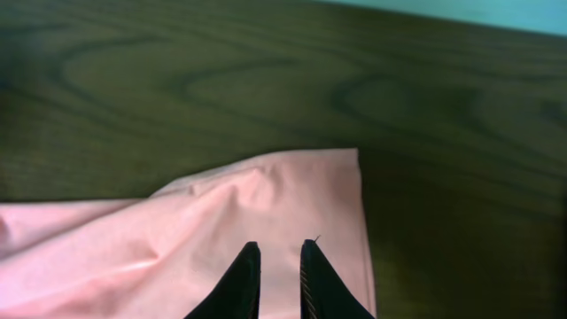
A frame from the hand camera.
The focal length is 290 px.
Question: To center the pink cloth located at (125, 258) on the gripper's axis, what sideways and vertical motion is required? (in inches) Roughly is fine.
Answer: 4 in left and 3 in down

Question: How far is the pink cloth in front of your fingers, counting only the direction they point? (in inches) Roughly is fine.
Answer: 3 in

